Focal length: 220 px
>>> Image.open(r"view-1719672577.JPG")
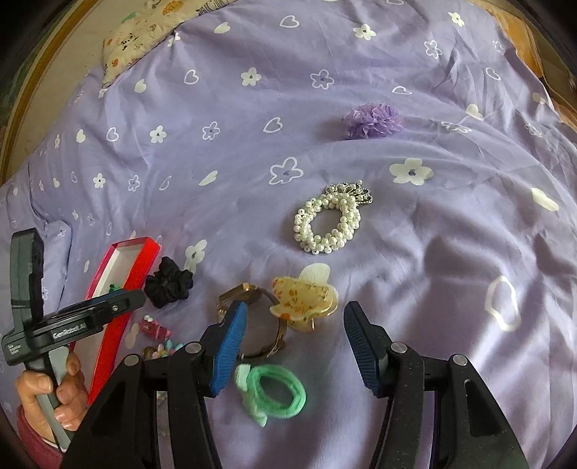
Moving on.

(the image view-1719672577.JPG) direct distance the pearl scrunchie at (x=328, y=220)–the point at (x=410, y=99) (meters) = 0.30
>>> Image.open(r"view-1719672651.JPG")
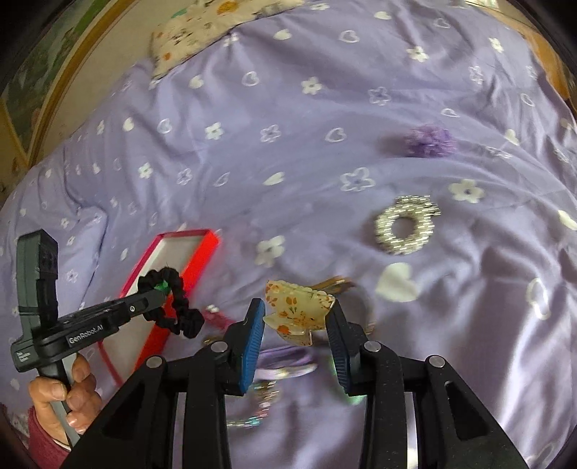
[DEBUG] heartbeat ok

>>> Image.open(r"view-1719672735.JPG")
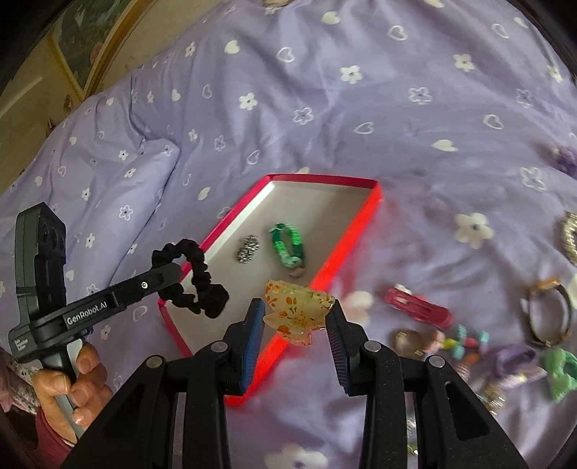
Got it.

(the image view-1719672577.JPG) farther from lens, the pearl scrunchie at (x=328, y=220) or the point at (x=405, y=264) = pearl scrunchie at (x=328, y=220)
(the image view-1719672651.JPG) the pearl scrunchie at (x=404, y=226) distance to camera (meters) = 0.20
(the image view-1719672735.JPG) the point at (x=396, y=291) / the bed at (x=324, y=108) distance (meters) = 0.39
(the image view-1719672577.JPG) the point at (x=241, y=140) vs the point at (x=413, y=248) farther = point at (x=241, y=140)
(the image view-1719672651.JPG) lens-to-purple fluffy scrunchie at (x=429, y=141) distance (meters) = 0.23
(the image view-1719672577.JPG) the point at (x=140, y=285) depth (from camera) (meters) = 0.26
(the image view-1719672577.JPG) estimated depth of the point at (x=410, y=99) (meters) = 0.27
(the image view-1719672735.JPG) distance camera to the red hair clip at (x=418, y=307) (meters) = 0.15
